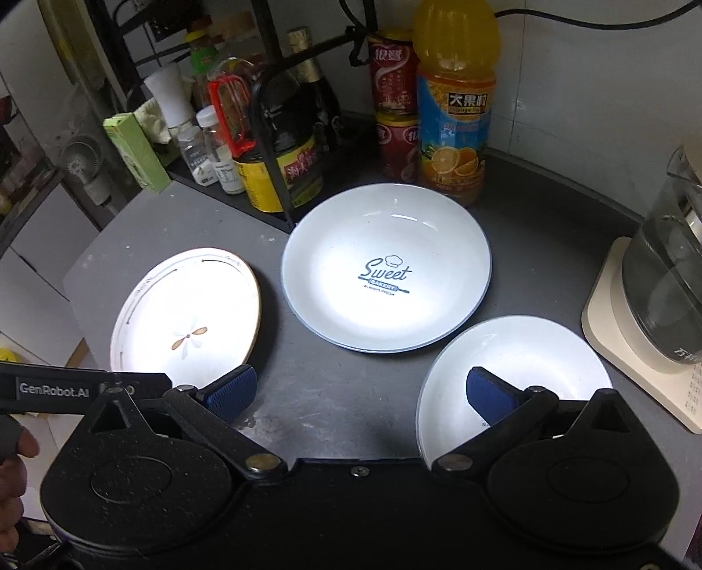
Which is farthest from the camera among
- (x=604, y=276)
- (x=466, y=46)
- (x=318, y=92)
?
(x=318, y=92)

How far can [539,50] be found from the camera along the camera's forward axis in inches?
8.40

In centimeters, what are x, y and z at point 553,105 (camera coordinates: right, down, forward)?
(21.2, -20.6, 25.4)

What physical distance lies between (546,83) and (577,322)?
248mm

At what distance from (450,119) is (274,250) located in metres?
0.242

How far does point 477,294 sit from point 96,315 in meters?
0.507

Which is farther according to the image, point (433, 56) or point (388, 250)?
point (388, 250)

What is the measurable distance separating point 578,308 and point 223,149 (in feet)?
1.493

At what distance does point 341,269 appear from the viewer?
0.326m

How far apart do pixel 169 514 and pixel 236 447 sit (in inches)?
0.96

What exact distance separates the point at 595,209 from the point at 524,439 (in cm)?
35.1

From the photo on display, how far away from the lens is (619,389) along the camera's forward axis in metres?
0.222

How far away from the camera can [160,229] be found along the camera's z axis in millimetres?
436

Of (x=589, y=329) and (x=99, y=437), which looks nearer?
(x=99, y=437)

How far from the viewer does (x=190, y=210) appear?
444 millimetres

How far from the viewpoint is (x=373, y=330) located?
0.929 ft

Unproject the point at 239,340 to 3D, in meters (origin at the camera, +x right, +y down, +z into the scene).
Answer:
(-0.116, 0.043, 0.305)

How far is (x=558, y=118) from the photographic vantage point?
0.263 m

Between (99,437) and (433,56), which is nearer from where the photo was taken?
(99,437)

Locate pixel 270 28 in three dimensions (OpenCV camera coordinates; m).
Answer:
(-0.070, -0.222, 0.192)

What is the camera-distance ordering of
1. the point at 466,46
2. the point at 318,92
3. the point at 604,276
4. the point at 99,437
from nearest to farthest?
1. the point at 99,437
2. the point at 466,46
3. the point at 604,276
4. the point at 318,92

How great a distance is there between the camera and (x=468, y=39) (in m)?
0.195

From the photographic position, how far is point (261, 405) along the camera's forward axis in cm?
28.7
